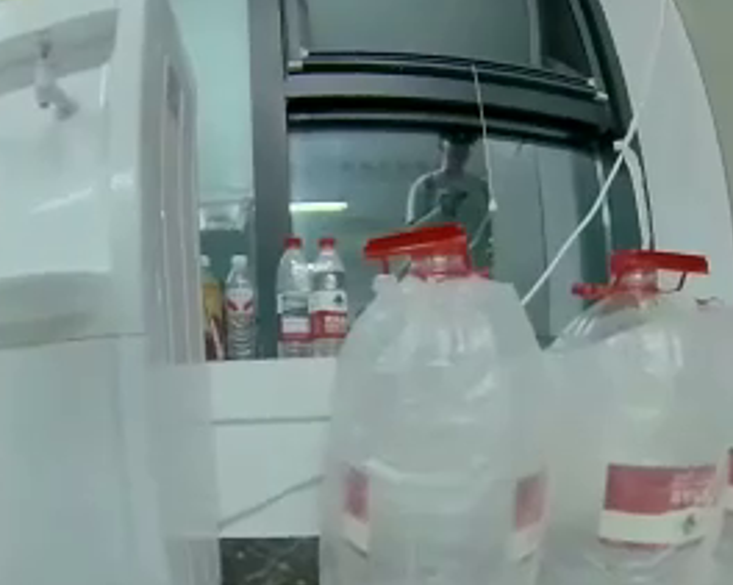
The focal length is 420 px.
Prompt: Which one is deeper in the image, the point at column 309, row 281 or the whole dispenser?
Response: the point at column 309, row 281

